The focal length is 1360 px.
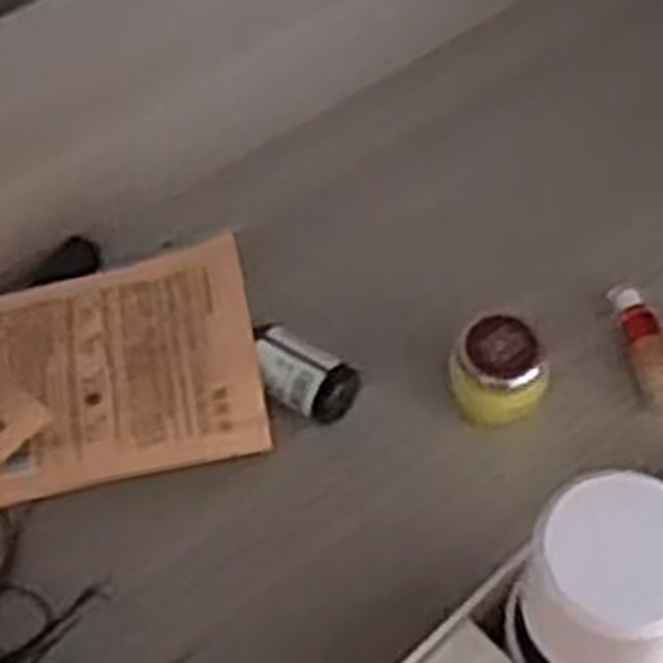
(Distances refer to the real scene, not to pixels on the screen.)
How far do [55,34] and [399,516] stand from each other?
0.860 feet

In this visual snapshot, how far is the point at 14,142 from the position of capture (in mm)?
615

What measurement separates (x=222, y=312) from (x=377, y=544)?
0.404 feet

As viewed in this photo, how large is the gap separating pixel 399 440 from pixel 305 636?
93 mm

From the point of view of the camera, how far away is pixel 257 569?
1.859ft

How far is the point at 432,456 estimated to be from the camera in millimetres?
586

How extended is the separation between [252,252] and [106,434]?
0.120 meters

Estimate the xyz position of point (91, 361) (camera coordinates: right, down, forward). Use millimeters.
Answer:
(-105, 13, 602)

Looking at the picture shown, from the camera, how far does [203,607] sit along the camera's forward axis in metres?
0.559

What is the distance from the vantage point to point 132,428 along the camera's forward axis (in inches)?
23.24

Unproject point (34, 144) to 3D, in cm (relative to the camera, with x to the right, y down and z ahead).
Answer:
(-13.7, -8.6, 62.1)

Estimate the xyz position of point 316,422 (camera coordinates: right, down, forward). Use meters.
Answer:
(-0.006, 0.039, 0.600)

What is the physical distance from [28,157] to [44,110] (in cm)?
2.3

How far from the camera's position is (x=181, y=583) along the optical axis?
1.853ft

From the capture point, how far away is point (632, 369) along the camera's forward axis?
0.611 m

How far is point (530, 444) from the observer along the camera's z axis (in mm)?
597

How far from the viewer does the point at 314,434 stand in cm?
59.9

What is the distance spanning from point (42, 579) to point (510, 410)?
0.206 m
